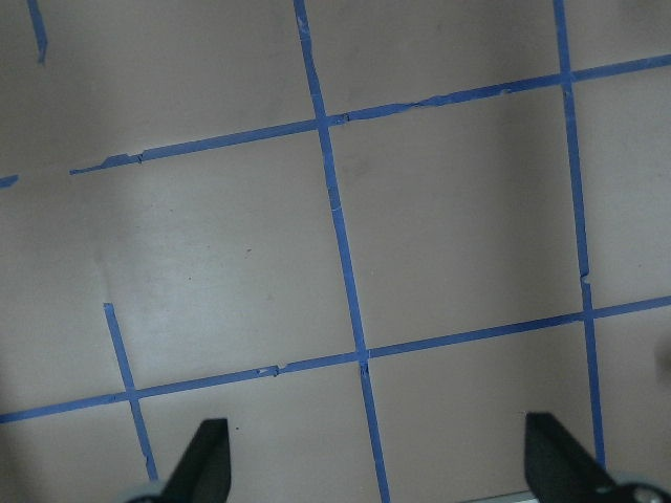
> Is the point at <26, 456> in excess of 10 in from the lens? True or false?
True
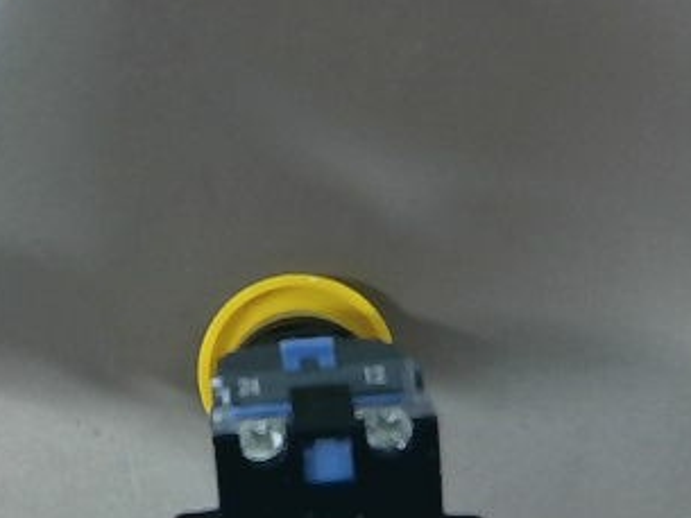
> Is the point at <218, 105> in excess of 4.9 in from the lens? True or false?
True
